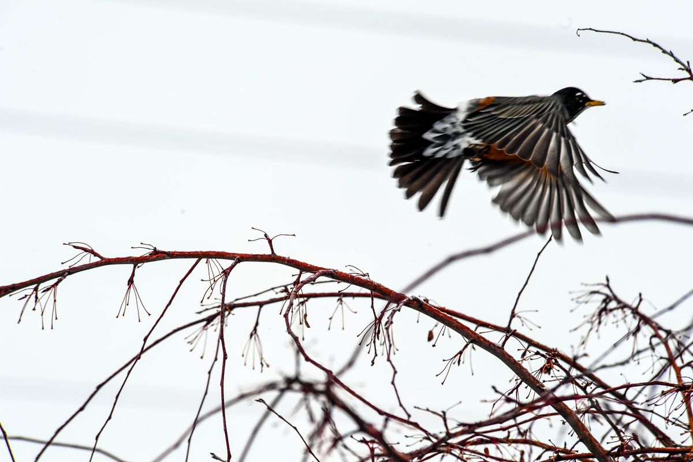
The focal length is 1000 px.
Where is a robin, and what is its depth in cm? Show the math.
Position in the image: (502, 155)
Edge pixels: (391, 132), (599, 176)
Size in pixels = sqrt((599 - 391)^2 + (176 - 132)^2) = 213 px
Real size: about 23.5 cm
Distance = focal length * real size / size in pixels = 1000 * 23.5 / 213 = 110.3 cm
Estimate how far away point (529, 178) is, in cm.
108.9
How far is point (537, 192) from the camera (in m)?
1.068
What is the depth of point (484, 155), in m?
1.143
